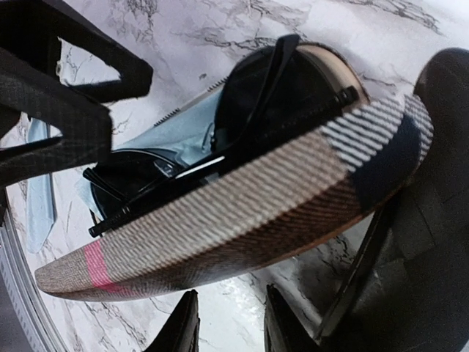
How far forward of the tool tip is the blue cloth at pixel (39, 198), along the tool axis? 11.5 centimetres
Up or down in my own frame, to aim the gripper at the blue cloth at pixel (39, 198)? down
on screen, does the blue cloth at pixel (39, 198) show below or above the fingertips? above
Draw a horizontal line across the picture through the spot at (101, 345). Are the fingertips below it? no
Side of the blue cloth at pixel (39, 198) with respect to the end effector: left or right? left
